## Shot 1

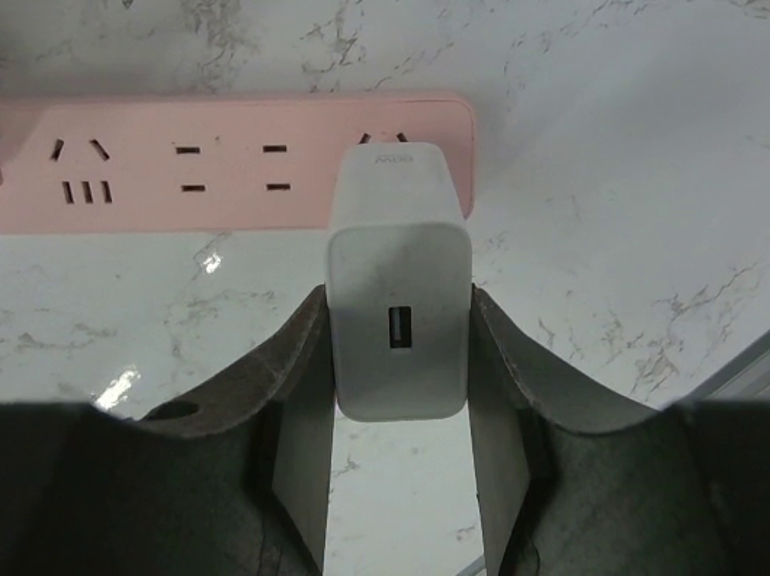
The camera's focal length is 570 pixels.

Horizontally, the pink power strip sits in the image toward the left.
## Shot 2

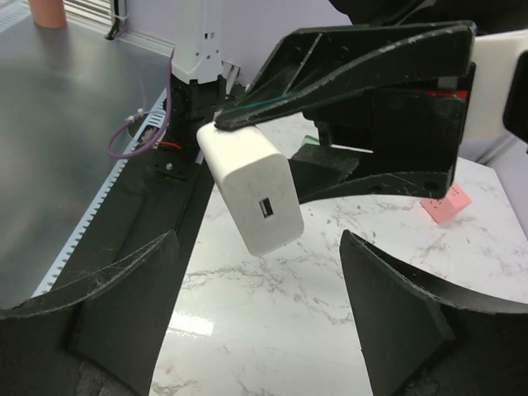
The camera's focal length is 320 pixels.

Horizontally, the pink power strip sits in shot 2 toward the right.
